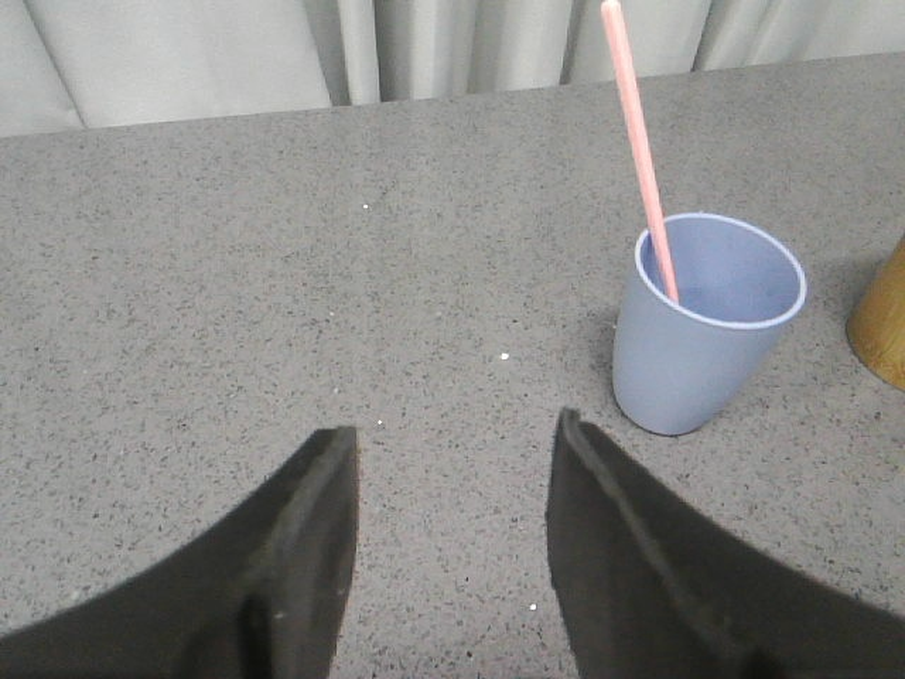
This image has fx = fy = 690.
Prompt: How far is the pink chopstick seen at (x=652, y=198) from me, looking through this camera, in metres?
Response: 0.326 metres.

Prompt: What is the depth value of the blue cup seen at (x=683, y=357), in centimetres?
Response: 32.0 centimetres.

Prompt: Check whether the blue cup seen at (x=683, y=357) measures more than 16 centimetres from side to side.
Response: No.

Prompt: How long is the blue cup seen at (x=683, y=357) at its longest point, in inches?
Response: 4.6 inches.

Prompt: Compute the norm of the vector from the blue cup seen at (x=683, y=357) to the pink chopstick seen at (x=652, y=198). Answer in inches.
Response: 3.0 inches.

